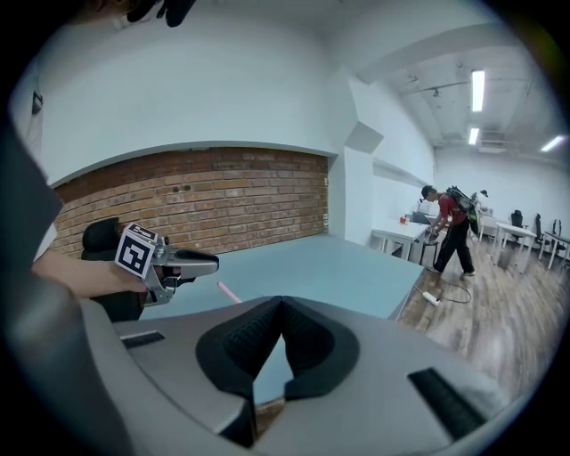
Tell me how far into the scene the point at (177, 157) sits, measured from the camera. Answer: The distance between the camera and the point at (177, 157) comes out to 59.7 cm.
Along the viewing direction, how far away is the point at (280, 144)? Answer: In camera coordinates, the point at (280, 144) has a depth of 73.4 cm.
Which is closer: the point at (353, 148), the point at (392, 215)? Answer: Checking the point at (353, 148) against the point at (392, 215), the one with less depth is the point at (353, 148).
Is the point at (235, 286) nearer the camera than the point at (290, 144) is? (Y/N) Answer: Y
Could you work out the distance between the point at (235, 286) and the point at (280, 144)? Answer: Measured point to point, the point at (235, 286) and the point at (280, 144) are 79.4 cm apart.
Less than 40 cm between the lens and the point at (184, 247)? (Y/N) Answer: N
Estimate, in the real 3D scene, the distance from the point at (353, 148) to the point at (177, 157). Answer: The point at (353, 148) and the point at (177, 157) sit about 122.2 cm from each other.
